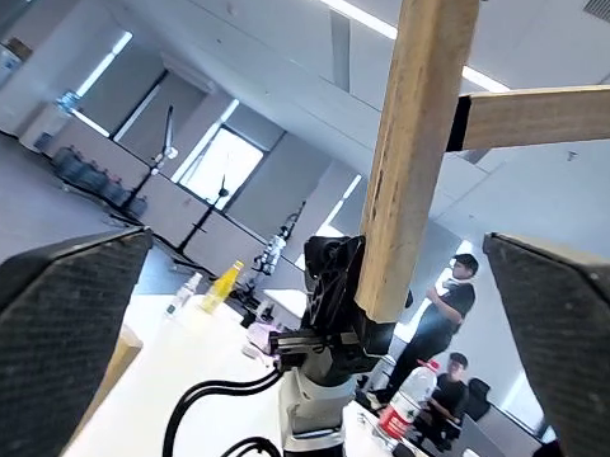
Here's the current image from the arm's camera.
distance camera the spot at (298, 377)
12.4 inches
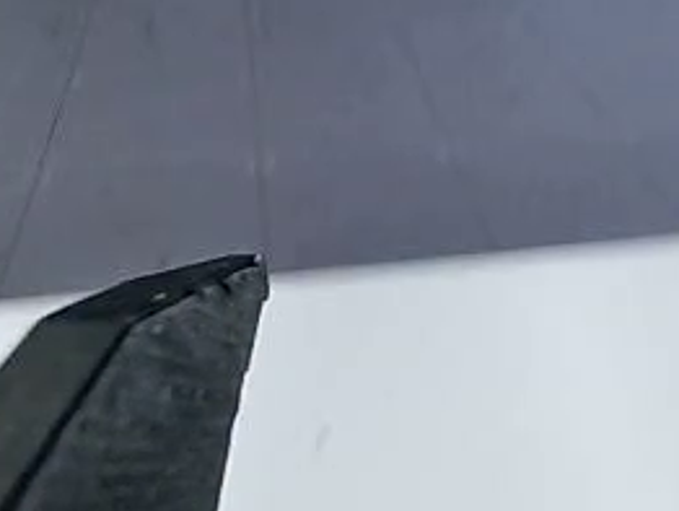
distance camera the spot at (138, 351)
2.9 inches
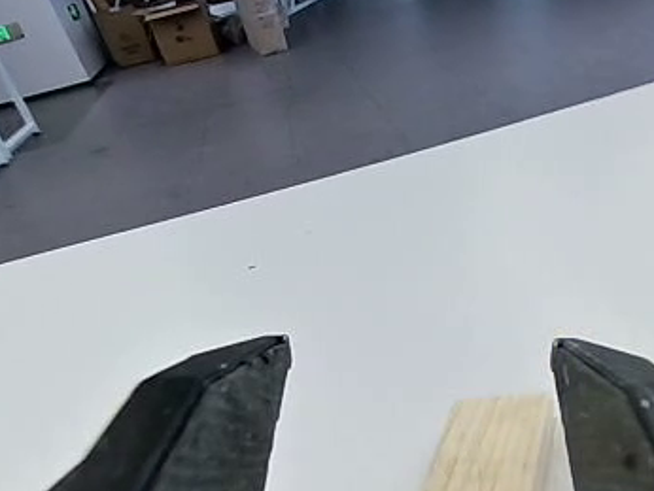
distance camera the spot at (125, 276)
16.3 inches
